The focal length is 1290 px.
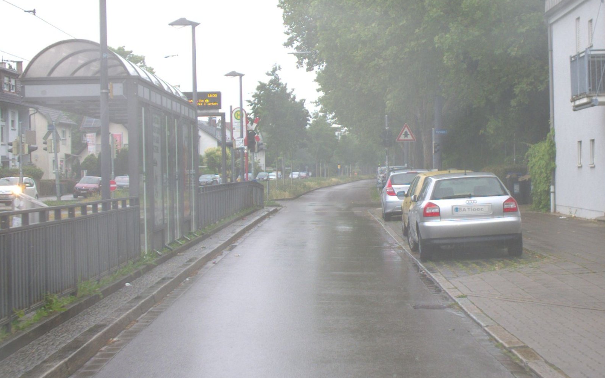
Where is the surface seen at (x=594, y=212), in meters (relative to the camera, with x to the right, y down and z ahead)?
(7.53, 0.59, 33.25)

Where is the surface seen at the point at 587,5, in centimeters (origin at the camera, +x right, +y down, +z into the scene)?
(734, -470, 3325)

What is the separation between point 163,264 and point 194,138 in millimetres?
5898

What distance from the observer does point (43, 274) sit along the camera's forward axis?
36.6ft

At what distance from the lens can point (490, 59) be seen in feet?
134

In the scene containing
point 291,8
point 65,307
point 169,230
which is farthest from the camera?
point 291,8

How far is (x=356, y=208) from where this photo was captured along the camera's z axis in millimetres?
50891

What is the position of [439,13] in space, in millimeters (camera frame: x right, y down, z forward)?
(4373, -5571, 41264)

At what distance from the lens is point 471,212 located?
20890 mm

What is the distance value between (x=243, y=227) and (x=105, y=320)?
63.6 ft

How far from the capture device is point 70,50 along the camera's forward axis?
1775 cm

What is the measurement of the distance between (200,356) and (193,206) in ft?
41.7

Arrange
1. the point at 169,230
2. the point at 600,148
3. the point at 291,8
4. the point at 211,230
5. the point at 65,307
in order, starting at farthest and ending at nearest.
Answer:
the point at 291,8 → the point at 600,148 → the point at 211,230 → the point at 169,230 → the point at 65,307

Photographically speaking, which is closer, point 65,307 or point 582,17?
point 65,307

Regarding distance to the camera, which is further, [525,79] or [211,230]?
[525,79]

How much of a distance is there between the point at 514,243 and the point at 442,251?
1185 millimetres

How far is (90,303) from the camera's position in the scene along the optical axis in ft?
41.6

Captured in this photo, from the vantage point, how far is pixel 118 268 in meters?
15.0

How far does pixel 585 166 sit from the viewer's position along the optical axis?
3431cm

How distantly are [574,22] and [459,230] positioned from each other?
1631 cm

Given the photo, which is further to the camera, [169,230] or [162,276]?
[169,230]

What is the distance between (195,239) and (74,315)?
1140 cm

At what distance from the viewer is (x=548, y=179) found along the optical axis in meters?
39.1
